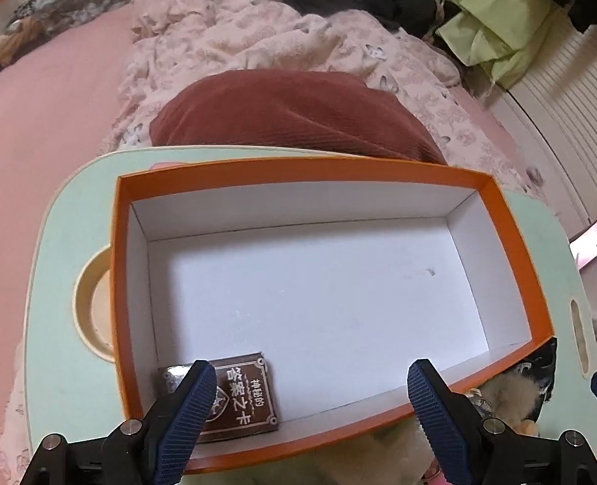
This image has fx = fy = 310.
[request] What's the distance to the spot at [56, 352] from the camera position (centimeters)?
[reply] 13.5 centimeters, roughly.
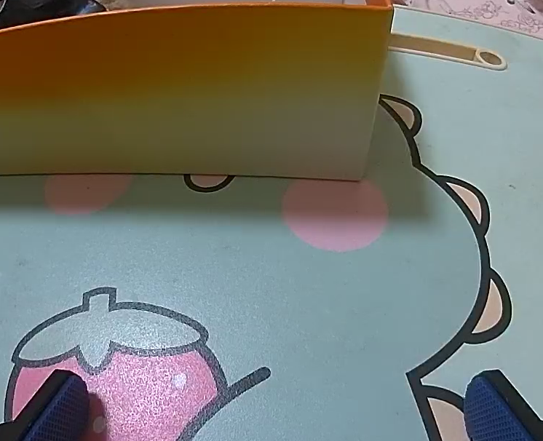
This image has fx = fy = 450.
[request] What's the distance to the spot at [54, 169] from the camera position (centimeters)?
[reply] 15.6 centimeters, roughly.
